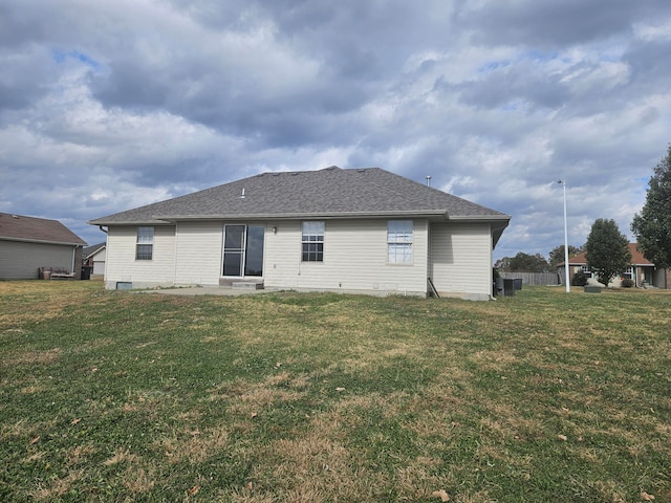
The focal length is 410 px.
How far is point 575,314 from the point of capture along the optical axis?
9.34 metres

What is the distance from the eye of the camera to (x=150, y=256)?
54.0 ft

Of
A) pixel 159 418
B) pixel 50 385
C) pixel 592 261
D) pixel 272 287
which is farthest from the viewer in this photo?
pixel 592 261

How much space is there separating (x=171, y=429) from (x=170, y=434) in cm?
10

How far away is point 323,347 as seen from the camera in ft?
20.5

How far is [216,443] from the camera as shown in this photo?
3135 mm

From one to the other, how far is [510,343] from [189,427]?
5056mm

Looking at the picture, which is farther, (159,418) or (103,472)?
(159,418)

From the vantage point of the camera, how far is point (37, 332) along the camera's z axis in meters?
7.19

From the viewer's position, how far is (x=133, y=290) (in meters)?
13.8

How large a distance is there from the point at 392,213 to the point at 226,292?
5.77m

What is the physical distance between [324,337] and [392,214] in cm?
691

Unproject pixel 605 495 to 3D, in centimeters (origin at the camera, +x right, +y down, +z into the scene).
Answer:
(168, 151, 254)

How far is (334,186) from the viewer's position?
1638 centimetres

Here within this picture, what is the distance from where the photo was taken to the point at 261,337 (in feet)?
22.5

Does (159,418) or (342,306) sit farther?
(342,306)

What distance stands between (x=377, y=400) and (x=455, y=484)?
1.48 metres

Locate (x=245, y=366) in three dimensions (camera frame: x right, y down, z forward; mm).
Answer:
(-1149, 1472, 5238)

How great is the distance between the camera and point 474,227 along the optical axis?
1358 centimetres

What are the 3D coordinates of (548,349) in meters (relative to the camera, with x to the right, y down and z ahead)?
(3.19, 1.47, 6.11)

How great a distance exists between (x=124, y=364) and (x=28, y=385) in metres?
1.04

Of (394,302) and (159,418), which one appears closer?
(159,418)

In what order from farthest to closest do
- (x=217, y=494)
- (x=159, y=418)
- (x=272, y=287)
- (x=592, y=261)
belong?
(x=592, y=261) > (x=272, y=287) > (x=159, y=418) > (x=217, y=494)
